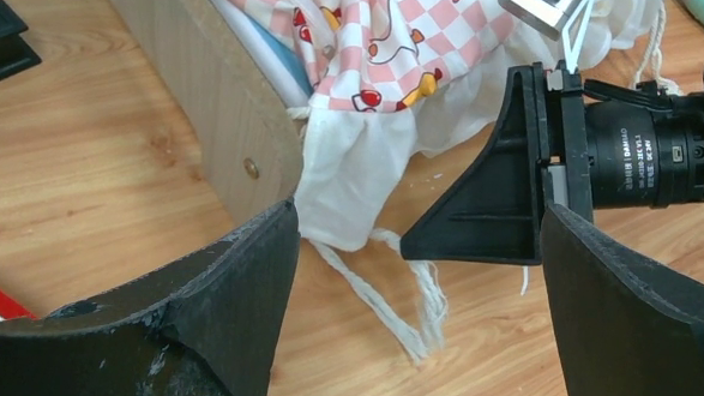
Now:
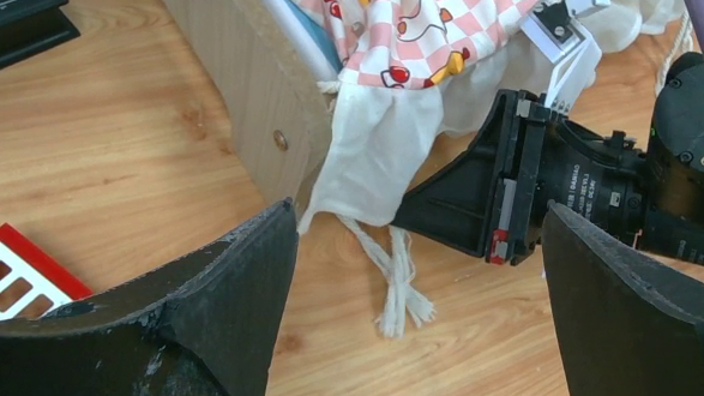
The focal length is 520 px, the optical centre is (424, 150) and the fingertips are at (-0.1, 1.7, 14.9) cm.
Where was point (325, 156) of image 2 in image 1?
[297, 183]
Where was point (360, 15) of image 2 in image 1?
[330, 38]
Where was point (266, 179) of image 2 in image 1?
[238, 206]
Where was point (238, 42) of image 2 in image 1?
[205, 69]
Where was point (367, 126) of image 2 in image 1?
[339, 151]
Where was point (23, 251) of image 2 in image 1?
out of view
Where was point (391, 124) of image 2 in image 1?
[364, 148]
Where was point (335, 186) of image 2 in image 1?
[307, 212]
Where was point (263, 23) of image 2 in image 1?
[230, 50]
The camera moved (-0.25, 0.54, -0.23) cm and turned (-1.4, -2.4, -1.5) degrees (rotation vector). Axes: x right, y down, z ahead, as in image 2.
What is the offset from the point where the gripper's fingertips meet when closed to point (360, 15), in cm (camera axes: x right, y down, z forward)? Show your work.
Match in image 1: (330, 38)
Lens distortion: small
With the camera's turn undone = (330, 38) rotated by (1.4, 2.4, 1.5) degrees = (355, 23)
Parallax in y = 23 − 15 = 8 px, too small to triangulate
Estimated depth ≈ 31.4 cm
Right of the camera = (x − centre x) × depth / focal length = (360 − 424) × 31.4 / 520 = -3.9 cm
Down from the camera = (y − centre y) × depth / focal length = (15 − 150) × 31.4 / 520 = -8.2 cm
Offset = (right, down, depth) − fingertips = (-3.9, -8.2, 31.4) − (-0.1, 1.7, 14.9) = (-3.8, -9.9, 16.5) cm
Between the fingers? no
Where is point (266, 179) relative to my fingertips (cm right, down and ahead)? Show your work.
Match in image 1: (238, 206)
Lens distortion: small
With the camera's turn undone = (238, 206) rotated by (1.4, 2.4, 1.5) degrees = (261, 188)
Parallax in y = 188 − 179 = 9 px, too small to triangulate
Estimated depth ≈ 33.6 cm
Right of the camera = (x − centre x) × depth / focal length = (266 − 424) × 33.6 / 520 = -10.2 cm
Down from the camera = (y − centre y) × depth / focal length = (179 − 150) × 33.6 / 520 = 1.9 cm
Offset = (right, down, depth) − fingertips = (-10.2, 1.9, 33.6) − (-0.1, 1.7, 14.9) = (-10.1, 0.2, 18.7) cm
Between the fingers? no
